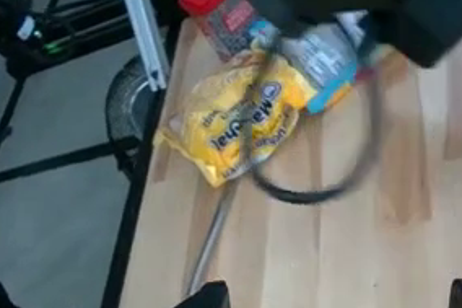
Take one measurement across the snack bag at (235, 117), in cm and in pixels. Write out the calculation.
Real size ≈ 11.8 cm
Opposite edges: (195, 163), (286, 61)
Apparent size = √((286 − 195)² + (163 − 61)²) = 137 px
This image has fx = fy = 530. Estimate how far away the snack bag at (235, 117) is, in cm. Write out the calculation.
Depth = focal length × real size ÷ apparent size = 530 × 11.8 ÷ 137 = 45.6 cm
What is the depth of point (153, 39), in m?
0.588
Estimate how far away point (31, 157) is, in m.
2.212
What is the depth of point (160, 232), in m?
0.484
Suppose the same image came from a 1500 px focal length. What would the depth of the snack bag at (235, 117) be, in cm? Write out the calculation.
Depth = focal length × real size ÷ apparent size = 1500 × 11.8 ÷ 137 = 129.2 cm
